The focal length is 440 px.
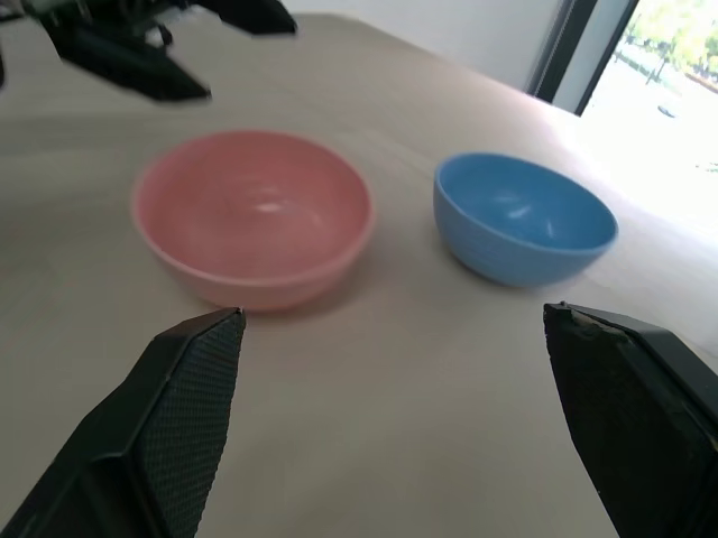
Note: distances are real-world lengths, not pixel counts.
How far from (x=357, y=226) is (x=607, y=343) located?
0.21 meters

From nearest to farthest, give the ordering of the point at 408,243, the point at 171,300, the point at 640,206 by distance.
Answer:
the point at 171,300
the point at 408,243
the point at 640,206

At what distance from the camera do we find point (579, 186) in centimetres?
33.4

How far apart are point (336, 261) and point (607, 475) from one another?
0.17 metres

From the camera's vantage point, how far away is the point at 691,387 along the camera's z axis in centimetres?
6.1

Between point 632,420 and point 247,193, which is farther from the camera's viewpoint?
point 247,193

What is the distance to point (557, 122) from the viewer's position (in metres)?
0.61

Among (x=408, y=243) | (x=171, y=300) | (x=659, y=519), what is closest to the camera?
(x=659, y=519)

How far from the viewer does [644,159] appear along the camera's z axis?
1.811 feet

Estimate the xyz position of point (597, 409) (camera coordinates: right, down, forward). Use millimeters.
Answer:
(43, 25, 77)

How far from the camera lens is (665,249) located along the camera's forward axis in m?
0.39

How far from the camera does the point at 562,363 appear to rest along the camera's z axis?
0.09 m

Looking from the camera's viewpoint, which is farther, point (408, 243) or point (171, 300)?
point (408, 243)

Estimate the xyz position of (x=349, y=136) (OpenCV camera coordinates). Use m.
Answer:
(-0.004, -0.135, 0.449)

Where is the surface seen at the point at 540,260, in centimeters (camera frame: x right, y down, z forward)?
(11.4, -0.5, 26.9)

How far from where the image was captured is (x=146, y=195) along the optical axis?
24.1 cm

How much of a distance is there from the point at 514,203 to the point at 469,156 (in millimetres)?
63

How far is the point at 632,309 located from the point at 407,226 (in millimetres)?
173

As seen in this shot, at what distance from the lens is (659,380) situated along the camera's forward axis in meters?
0.07

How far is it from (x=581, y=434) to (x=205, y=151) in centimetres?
26.0

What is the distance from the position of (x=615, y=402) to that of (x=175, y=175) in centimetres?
25.5

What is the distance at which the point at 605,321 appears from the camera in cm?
7.9

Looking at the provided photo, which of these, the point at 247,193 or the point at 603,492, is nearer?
the point at 603,492
